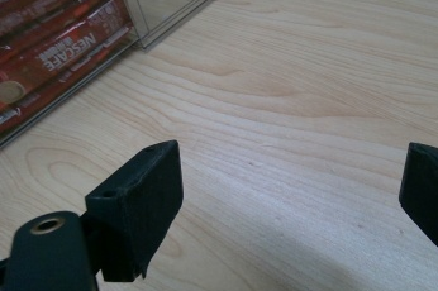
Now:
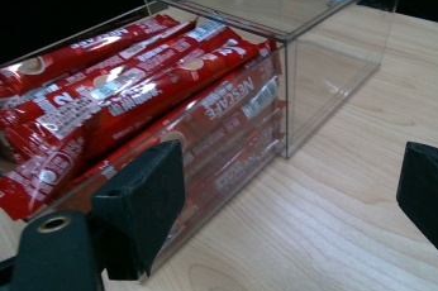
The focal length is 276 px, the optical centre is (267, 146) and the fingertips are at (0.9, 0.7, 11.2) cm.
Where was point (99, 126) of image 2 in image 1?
out of view
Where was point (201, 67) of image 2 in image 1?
out of view
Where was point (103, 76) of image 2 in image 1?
out of view
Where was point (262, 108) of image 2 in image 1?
out of view
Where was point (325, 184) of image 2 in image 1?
[194, 68]
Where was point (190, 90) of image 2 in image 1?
out of view
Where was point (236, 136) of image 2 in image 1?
out of view
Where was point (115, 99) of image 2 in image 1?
out of view
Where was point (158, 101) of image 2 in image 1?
out of view
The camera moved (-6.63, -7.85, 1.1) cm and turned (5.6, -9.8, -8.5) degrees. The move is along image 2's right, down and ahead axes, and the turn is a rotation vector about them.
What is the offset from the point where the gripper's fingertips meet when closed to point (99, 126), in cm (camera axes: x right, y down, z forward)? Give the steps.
Match in image 1: out of view, so can't triangulate
Depth: about 11.9 cm
Right of the camera = (x - centre x) * depth / focal length = (99 - 267) * 11.9 / 276 = -7.2 cm
Down from the camera = (y - centre y) * depth / focal length = (126 - 146) * 11.9 / 276 = -0.9 cm
Offset = (right, down, depth) - fingertips = (-7.2, -0.9, 11.9) - (0.9, 0.7, 11.2) = (-8.1, -1.6, 0.7) cm
Is that point where the fingertips would close? no
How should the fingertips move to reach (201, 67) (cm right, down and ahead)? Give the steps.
Match in image 1: out of view, so can't triangulate
Depth: about 14.7 cm
Right of the camera = (x - centre x) * depth / focal length = (201 - 267) * 14.7 / 276 = -3.5 cm
Down from the camera = (y - centre y) * depth / focal length = (67 - 146) * 14.7 / 276 = -4.2 cm
Offset = (right, down, depth) - fingertips = (-3.5, -4.2, 14.7) - (0.9, 0.7, 11.2) = (-4.4, -4.9, 3.5) cm
Is that point where the fingertips would close? no
